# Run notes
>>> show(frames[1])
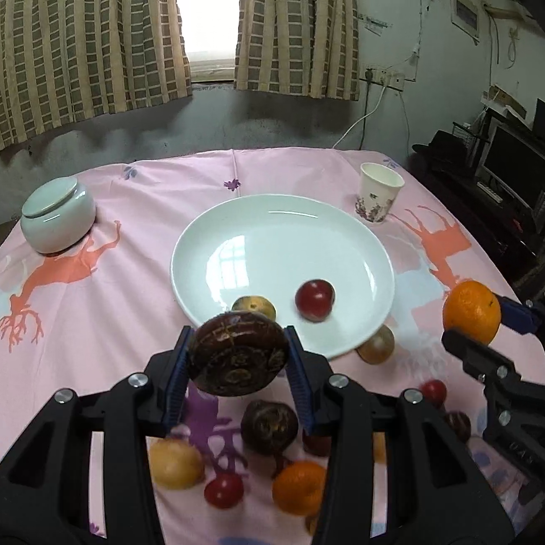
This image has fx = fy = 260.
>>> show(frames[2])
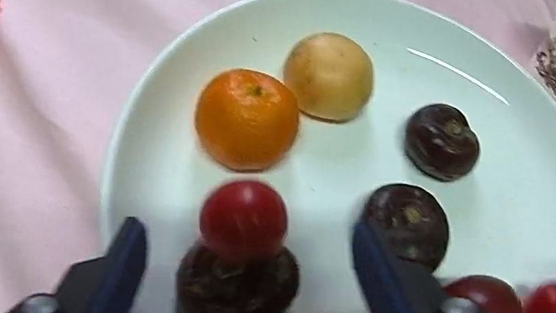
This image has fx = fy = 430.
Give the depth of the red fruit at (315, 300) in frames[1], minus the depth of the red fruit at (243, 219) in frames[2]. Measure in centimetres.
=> 10 cm
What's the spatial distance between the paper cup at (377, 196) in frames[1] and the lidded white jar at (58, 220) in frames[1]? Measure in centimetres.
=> 47 cm
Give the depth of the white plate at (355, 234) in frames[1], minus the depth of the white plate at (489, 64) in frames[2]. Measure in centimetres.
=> 9 cm
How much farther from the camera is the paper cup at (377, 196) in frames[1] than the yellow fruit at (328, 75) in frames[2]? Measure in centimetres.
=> 13 cm
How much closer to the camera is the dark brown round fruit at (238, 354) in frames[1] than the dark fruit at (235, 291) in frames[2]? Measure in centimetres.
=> 4 cm
